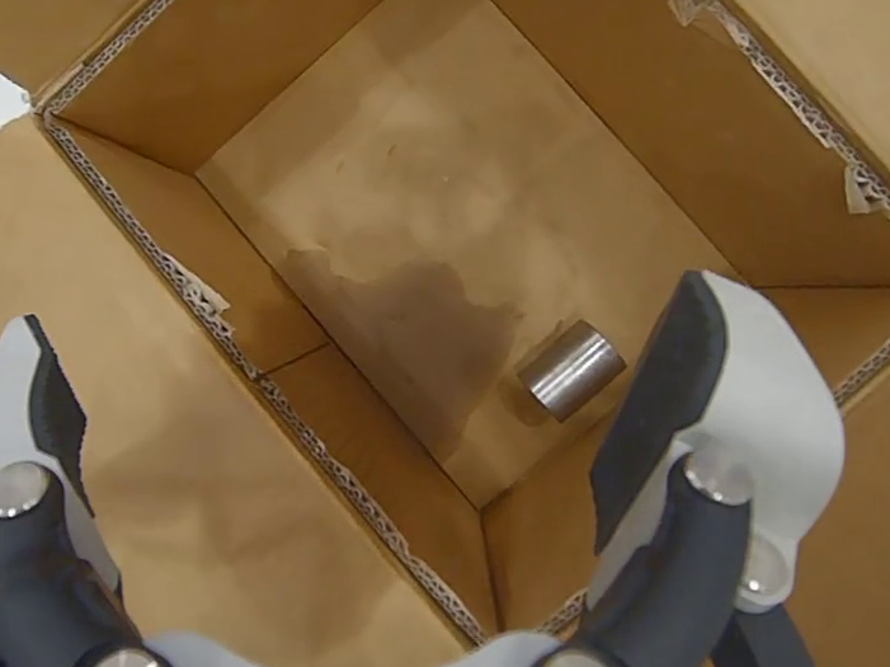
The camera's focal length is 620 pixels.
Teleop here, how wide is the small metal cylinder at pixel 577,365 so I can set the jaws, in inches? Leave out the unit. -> 2.1
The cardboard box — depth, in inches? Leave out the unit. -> 15.7
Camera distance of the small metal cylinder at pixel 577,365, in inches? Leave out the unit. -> 13.8
